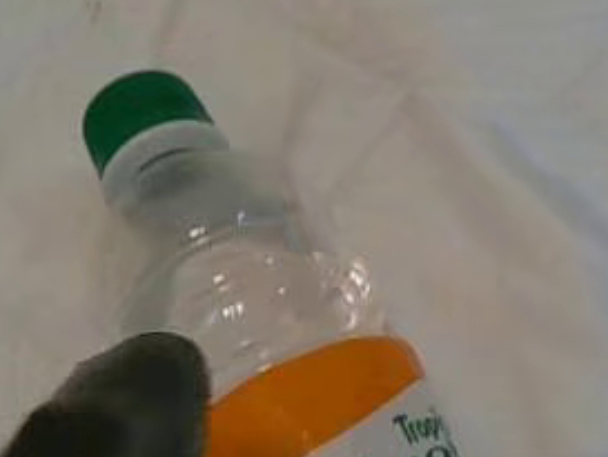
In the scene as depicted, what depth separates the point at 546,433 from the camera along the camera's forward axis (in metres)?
0.205

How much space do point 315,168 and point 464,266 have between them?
0.054 meters

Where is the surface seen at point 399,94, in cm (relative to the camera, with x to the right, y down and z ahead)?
(2.8, -3.8, 26.2)

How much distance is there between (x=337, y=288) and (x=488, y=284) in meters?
0.062

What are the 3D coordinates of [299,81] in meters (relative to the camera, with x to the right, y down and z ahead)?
(-0.001, -0.044, 0.273)

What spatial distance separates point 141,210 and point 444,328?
8.1 cm

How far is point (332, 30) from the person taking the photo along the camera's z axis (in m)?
0.279

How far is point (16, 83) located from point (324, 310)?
17.3cm

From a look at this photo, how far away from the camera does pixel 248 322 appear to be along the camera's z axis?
6.78 inches

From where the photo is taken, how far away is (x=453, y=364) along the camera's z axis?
219mm

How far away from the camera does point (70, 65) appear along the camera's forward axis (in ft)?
0.986

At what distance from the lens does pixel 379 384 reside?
161mm

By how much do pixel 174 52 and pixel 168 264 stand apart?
0.126 meters

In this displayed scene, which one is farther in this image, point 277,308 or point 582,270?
point 582,270

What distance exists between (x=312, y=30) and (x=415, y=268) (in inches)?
3.54

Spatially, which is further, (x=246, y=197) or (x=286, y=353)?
(x=246, y=197)

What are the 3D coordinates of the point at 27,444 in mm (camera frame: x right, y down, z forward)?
(-23, 18, 77)

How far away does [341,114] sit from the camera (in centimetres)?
26.3

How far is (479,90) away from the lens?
0.838 feet

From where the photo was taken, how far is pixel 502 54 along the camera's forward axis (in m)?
0.259
